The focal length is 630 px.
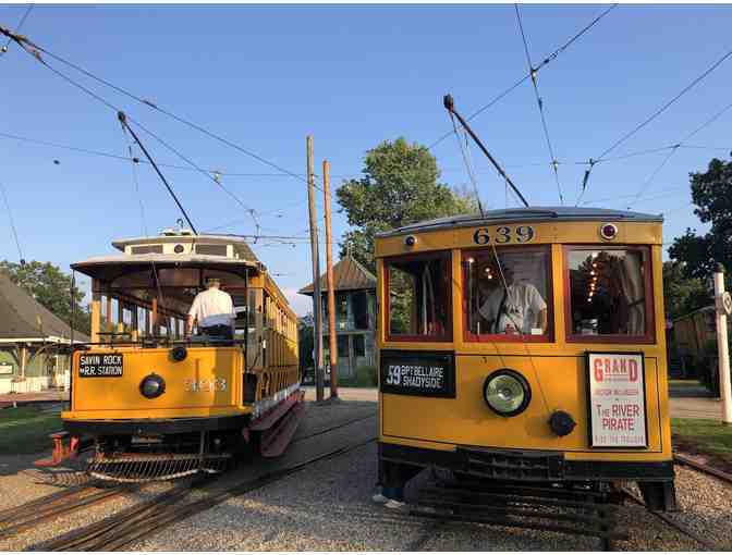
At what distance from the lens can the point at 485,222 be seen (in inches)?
211

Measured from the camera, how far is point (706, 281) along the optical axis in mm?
32156

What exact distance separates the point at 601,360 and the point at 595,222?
1115 millimetres

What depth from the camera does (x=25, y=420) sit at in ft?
52.4

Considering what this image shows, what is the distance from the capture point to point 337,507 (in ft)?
20.1

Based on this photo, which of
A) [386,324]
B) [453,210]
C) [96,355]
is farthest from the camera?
[453,210]

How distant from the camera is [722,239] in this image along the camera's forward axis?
28.6m

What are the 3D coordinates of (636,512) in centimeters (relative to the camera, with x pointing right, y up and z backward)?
(251, -218, -580)

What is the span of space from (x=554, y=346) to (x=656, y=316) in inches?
32.5

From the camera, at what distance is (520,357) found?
5066 millimetres

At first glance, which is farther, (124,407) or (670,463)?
(124,407)

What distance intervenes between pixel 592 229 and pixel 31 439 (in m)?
11.2

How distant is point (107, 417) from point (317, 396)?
12191 millimetres

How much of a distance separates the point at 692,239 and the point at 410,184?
1905 cm

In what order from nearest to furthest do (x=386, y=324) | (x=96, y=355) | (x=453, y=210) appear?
(x=386, y=324)
(x=96, y=355)
(x=453, y=210)

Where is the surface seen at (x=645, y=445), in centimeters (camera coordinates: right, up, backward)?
(214, -129, -480)

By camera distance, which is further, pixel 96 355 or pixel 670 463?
pixel 96 355

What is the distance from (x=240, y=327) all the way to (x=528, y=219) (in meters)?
4.89

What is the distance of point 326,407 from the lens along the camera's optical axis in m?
17.5

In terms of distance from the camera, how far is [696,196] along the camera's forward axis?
97.0 ft

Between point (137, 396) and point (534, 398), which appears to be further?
point (137, 396)

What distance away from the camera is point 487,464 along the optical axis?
4.97 metres

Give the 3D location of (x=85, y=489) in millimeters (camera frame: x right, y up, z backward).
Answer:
(-3226, -2437, -7191)
